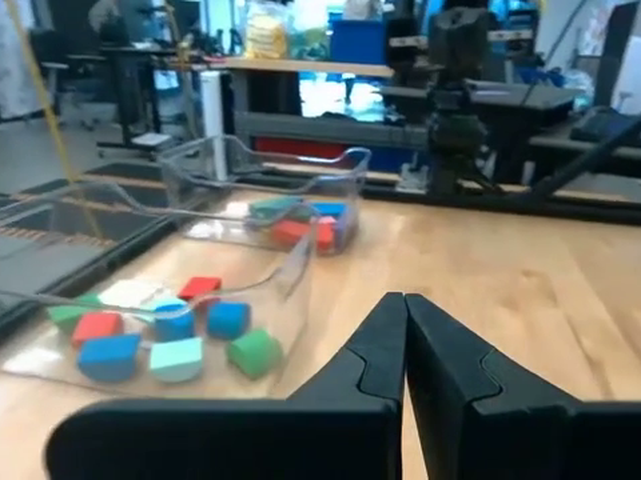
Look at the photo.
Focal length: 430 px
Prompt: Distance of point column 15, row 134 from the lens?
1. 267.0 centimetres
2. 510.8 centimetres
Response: 2.

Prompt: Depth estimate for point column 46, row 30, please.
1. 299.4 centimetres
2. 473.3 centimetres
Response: 2.

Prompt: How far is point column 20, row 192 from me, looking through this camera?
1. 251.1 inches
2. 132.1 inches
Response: 2.

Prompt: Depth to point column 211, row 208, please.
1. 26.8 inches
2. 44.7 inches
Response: 1.

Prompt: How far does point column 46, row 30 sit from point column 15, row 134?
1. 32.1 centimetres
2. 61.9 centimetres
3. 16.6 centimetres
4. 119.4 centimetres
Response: 4.

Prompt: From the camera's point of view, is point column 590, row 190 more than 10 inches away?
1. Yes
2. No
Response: 1.

